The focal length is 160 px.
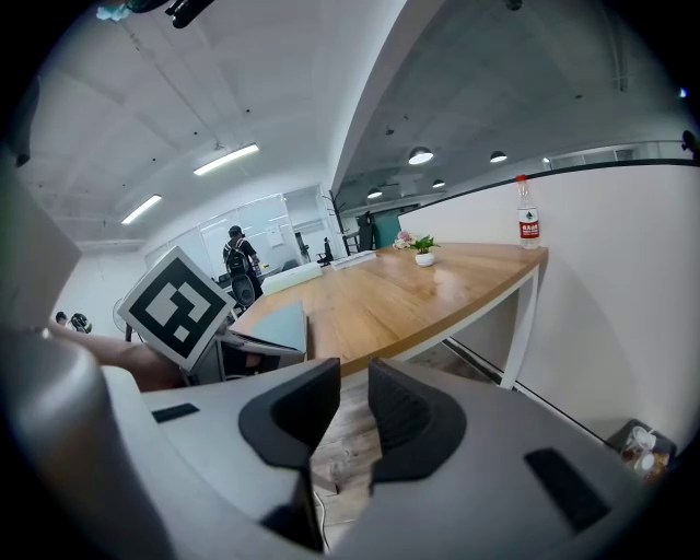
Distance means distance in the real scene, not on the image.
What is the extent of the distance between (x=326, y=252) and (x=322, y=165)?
7.067 ft

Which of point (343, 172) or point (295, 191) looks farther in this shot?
point (295, 191)

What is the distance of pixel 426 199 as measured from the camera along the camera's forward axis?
536.7cm

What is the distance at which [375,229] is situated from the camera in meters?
1.827

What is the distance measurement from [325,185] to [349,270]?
368.9 centimetres

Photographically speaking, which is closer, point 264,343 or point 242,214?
point 264,343

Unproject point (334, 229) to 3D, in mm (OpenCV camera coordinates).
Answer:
(-487, -1202, 4006)

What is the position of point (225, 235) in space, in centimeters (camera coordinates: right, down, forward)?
(-308.0, -101.1, 336.4)

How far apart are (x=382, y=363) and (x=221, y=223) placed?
4.722 metres

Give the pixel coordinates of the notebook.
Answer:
(268, 323)

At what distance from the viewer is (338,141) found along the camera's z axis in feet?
6.850

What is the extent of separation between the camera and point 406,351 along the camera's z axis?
230mm

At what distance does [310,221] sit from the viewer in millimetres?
4027

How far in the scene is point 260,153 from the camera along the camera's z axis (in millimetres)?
2936

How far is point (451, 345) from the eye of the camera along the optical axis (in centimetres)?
103.3

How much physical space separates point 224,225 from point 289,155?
2.255 m

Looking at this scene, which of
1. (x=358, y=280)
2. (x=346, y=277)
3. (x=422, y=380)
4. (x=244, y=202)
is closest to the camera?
(x=422, y=380)

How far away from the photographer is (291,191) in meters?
3.543
